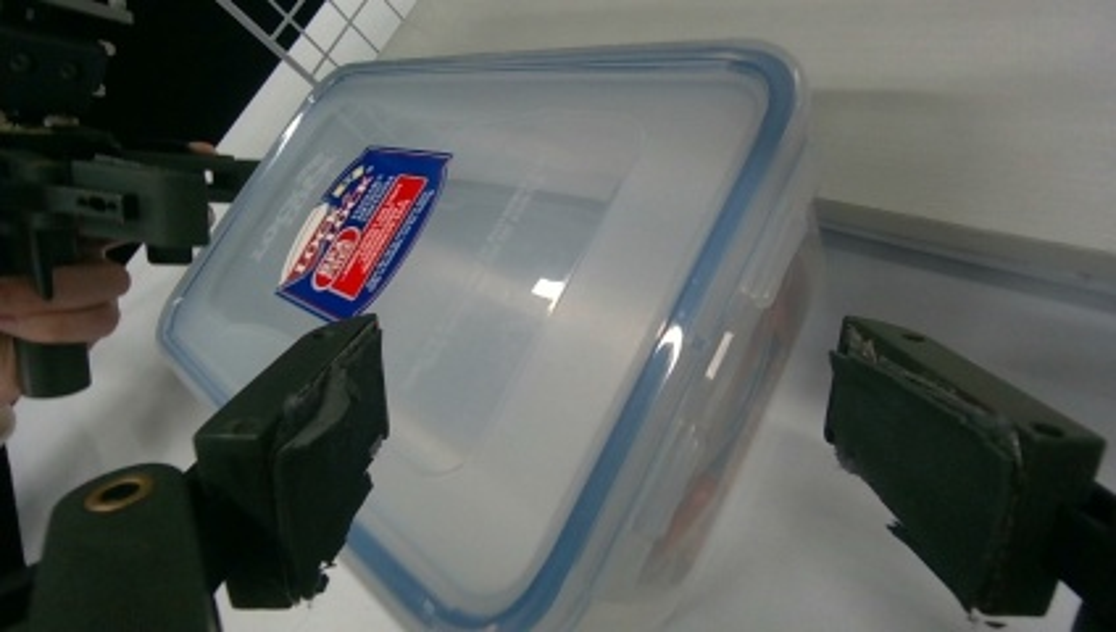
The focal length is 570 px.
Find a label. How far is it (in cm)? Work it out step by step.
Pixel: (367, 222)
Edges: (314, 312), (405, 152)
Apparent size = sqrt((405 - 314)^2 + (312 - 152)^2) = 184 px
Real size: about 4.9 cm
Depth = focal length * real size / apparent size = 570 * 4.9 / 184 = 15.2 cm
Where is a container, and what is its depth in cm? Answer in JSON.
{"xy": [543, 204], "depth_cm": 11.9}
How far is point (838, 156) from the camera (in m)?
0.148
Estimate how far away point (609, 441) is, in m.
0.090
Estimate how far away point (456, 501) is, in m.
0.099
